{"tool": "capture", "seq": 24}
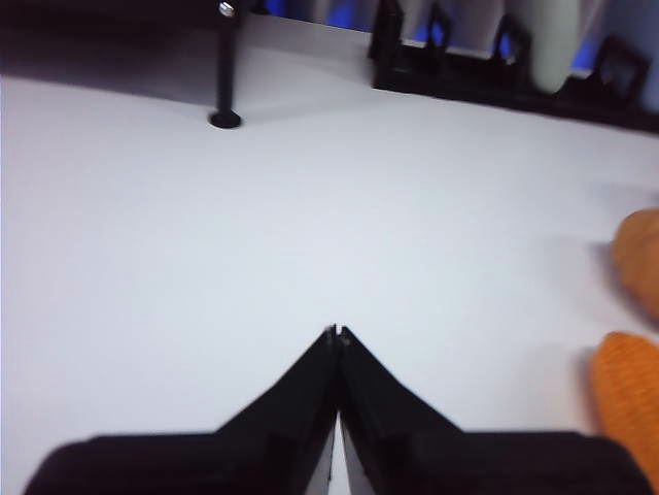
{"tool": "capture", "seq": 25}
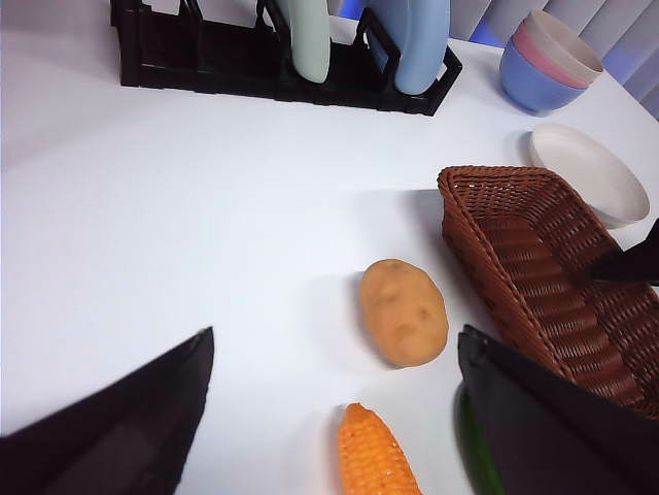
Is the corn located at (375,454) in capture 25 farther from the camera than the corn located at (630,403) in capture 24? yes
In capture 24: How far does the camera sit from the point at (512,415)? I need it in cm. 23.4 centimetres
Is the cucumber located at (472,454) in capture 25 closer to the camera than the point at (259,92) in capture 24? yes
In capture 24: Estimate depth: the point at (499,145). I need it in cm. 47.3 centimetres
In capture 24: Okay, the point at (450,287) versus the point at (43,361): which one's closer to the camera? the point at (43,361)
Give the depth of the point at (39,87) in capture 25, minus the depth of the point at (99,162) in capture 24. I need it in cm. 9.6 centimetres
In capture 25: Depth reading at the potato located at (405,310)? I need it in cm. 34.6 centimetres
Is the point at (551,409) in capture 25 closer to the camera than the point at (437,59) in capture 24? yes
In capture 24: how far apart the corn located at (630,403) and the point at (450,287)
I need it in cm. 11.5 centimetres
